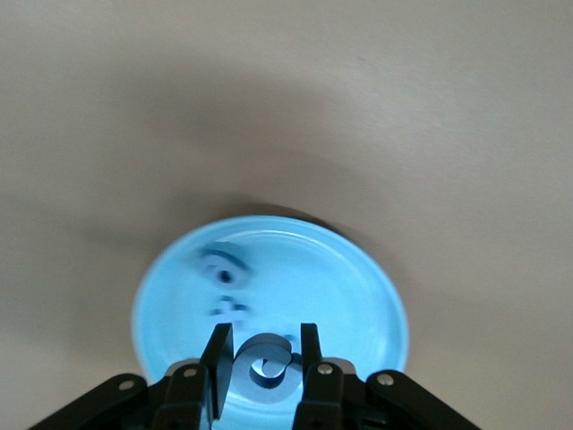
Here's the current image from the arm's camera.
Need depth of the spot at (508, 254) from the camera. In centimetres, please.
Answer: 24.1
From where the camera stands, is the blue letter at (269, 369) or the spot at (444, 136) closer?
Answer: blue letter at (269, 369)
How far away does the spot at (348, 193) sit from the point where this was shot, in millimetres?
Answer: 236
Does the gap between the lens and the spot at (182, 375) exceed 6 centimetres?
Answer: Yes.
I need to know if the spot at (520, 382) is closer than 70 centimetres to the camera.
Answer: Yes.
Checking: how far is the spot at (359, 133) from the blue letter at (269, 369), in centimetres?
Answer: 15.1
